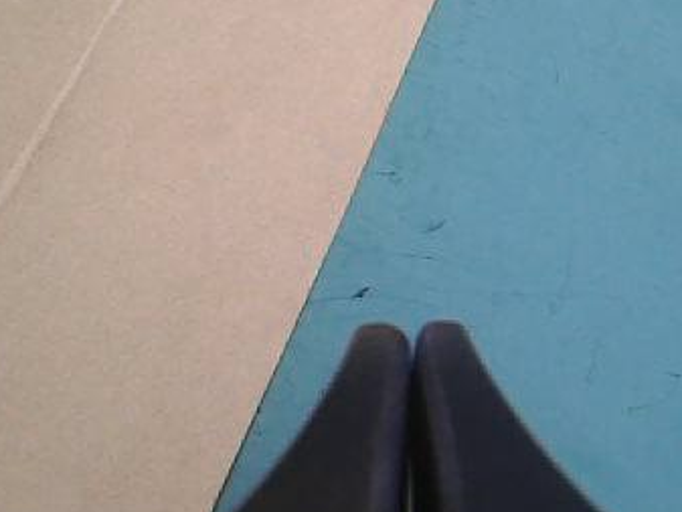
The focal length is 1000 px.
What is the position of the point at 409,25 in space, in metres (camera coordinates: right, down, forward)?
(0.024, -0.082, 0.347)

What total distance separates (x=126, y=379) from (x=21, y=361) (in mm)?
31

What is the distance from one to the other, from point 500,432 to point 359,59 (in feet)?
0.858

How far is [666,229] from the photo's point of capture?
33.4 cm

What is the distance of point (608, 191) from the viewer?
1.102 feet

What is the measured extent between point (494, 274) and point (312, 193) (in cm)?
6.5

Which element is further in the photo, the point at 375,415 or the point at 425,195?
the point at 425,195

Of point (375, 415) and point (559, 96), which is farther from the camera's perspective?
point (559, 96)

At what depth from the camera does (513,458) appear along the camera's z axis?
90mm

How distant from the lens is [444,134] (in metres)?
0.337

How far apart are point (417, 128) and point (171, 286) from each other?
0.097 meters

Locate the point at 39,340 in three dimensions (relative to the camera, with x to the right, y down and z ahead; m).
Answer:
(-0.088, 0.024, 0.306)

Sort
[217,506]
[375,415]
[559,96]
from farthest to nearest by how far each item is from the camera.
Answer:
[559,96], [217,506], [375,415]

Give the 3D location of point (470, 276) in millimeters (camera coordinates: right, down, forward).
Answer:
(42, 7, 324)

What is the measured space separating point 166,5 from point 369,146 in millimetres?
85

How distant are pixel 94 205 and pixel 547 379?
15.2cm

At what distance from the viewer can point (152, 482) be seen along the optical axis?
29.9cm

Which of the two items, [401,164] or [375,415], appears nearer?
[375,415]

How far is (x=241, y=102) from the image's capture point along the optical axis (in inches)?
13.10

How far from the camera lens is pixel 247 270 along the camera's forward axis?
31.8 cm

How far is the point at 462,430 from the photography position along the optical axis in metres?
0.094

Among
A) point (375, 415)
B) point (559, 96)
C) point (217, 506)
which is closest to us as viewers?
point (375, 415)

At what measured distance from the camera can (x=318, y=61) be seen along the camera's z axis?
340mm
